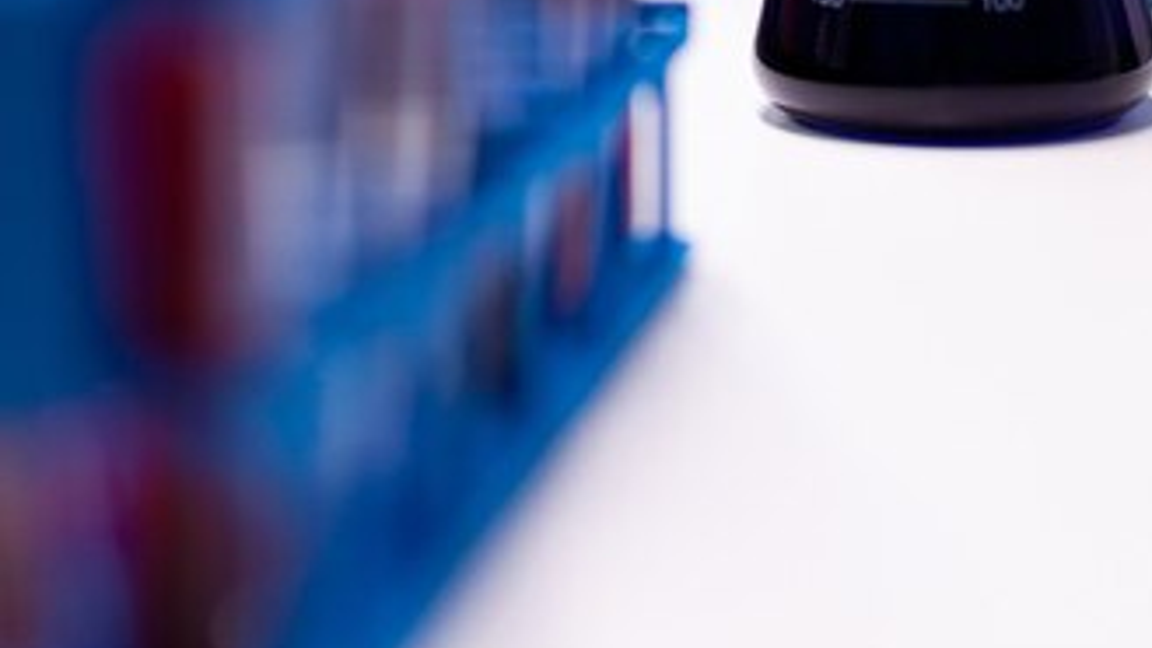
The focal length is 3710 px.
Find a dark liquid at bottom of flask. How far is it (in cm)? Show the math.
Pixel: (957, 22)
Edges: (761, 26), (1150, 15)
Apparent size = sqrt((1150 - 761)^2 + (26 - 15)^2) = 389 px
Real size ≈ 8.0 cm
Depth = focal length * real size / apparent size = 3710 * 8.0 / 389 = 76.3 cm
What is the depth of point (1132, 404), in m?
0.626
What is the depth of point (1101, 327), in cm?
66.0
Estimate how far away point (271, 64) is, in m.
0.490
